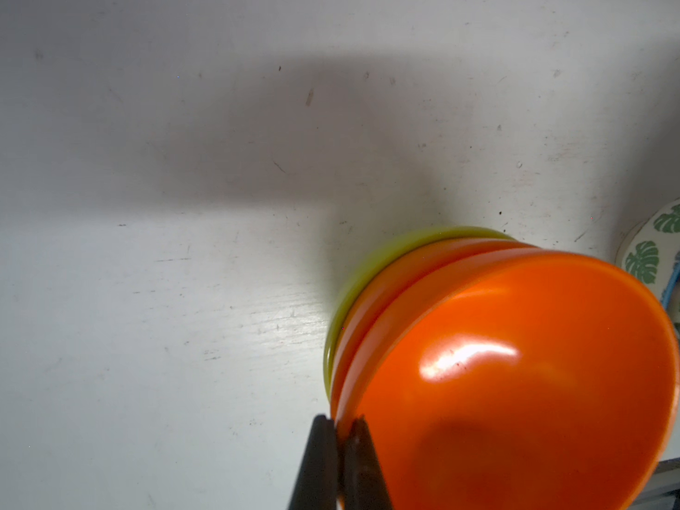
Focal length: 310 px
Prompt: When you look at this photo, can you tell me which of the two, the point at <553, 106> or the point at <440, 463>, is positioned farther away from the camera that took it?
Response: The point at <553, 106>.

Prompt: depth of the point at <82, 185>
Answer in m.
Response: Around 0.150m.

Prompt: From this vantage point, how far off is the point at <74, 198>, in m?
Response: Around 0.151m.

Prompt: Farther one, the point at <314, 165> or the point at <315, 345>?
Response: The point at <315, 345>.

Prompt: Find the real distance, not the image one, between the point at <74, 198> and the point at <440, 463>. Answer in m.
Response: Around 0.203m.

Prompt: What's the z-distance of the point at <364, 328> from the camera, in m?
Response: Around 0.100m.

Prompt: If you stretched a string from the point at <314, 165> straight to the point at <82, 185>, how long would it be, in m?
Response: Around 0.111m.

